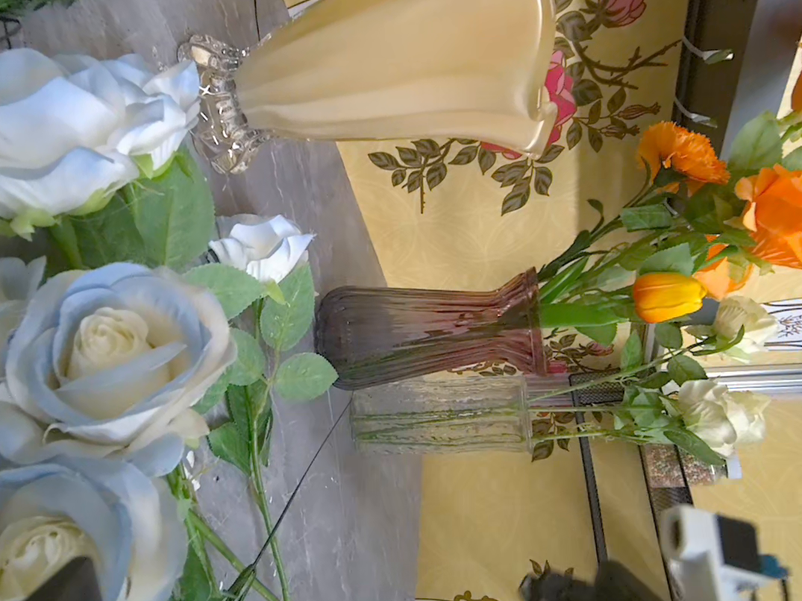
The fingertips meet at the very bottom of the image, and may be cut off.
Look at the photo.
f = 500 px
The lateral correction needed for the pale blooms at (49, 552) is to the left.
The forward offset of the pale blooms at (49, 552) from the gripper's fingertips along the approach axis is 3 cm.
